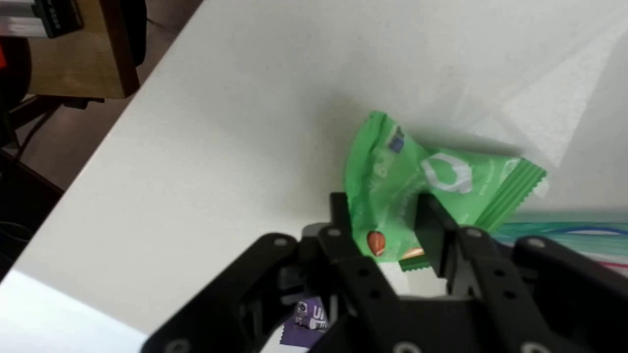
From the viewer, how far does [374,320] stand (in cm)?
7.6

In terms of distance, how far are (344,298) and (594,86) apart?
0.492 feet

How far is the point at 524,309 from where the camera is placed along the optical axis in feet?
0.267

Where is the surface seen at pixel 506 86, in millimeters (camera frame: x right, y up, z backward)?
(84, 41, -160)

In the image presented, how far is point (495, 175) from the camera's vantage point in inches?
6.20

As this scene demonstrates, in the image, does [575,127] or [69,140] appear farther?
[69,140]

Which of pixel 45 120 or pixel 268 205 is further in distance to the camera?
pixel 45 120

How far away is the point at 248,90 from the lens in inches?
6.69

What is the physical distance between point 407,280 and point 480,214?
8.3cm

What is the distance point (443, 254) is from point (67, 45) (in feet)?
1.124

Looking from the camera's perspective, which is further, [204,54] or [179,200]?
[179,200]

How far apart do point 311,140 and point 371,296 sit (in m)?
0.107

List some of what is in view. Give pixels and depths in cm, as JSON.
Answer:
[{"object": "green packet", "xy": [411, 179], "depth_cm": 15.3}, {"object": "bag", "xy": [564, 232], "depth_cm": 19.3}, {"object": "purple packet", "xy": [308, 321], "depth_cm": 23.8}]

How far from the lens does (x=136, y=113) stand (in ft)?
0.596

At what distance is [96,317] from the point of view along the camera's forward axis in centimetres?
27.6

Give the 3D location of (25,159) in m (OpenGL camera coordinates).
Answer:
(-1.072, 0.069, -1.325)

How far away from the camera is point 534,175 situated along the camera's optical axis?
161mm

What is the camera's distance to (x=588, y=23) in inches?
5.67
